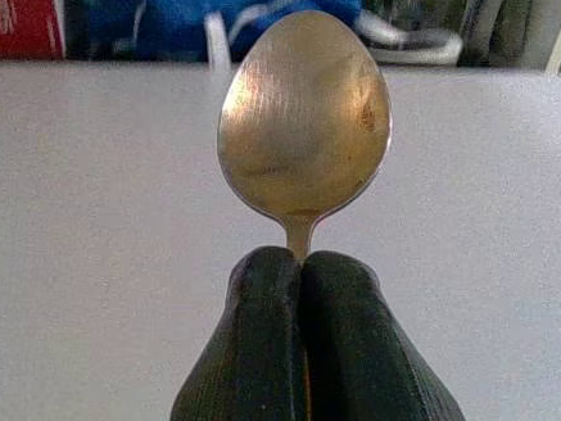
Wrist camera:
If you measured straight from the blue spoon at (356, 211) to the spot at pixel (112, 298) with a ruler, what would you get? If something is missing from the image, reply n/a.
n/a
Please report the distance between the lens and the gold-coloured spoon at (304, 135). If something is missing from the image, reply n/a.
About 5.2 in.
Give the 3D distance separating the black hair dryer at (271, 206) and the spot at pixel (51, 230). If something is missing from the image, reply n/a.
n/a
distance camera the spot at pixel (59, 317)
About 11.1 in.
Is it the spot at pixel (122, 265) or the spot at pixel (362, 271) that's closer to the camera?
The spot at pixel (362, 271).
